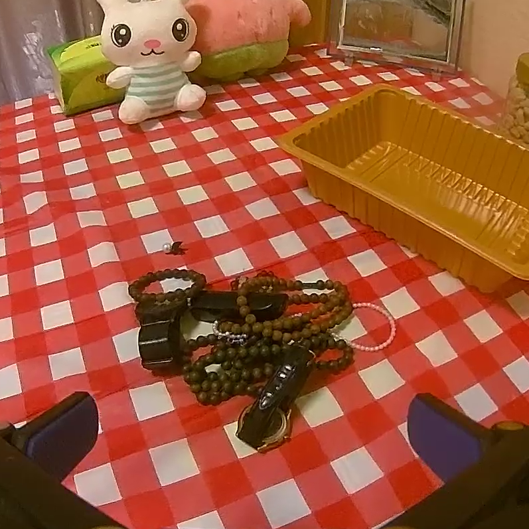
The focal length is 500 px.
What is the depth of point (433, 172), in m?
0.53
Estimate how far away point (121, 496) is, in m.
0.29
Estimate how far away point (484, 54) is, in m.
0.70
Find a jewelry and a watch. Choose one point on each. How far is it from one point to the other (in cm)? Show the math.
Jewelry: at (247, 332), depth ≈ 36.6 cm
Watch: at (273, 411), depth ≈ 30.7 cm
Offset across the image ≈ 4.8 cm
Depth offset = 36.6 - 30.7 = 5.9 cm
Distance = sqrt(offset across the image^2 + depth offset^2) = sqrt(4.8^2 + 5.9^2) = 7.6 cm
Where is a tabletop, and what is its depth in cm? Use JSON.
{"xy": [14, 229], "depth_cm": 46.3}
